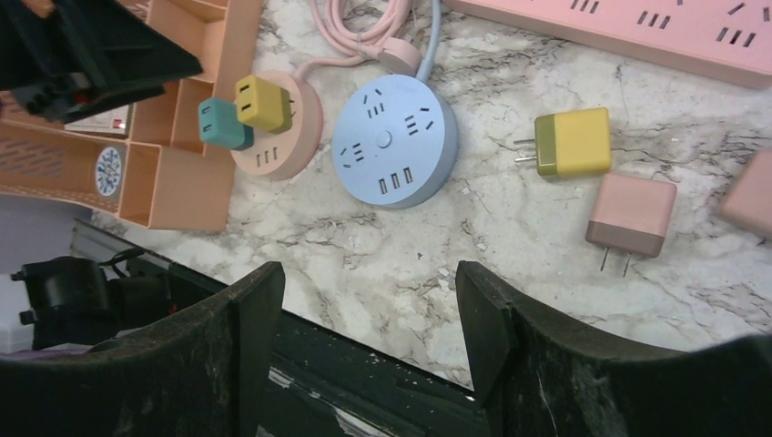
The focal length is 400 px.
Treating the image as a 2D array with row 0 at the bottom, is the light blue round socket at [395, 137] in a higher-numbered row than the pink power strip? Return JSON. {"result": "no"}
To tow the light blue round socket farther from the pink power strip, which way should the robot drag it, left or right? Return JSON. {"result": "left"}
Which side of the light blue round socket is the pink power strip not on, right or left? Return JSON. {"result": "left"}
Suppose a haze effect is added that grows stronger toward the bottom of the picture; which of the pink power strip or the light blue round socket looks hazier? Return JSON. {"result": "the light blue round socket"}
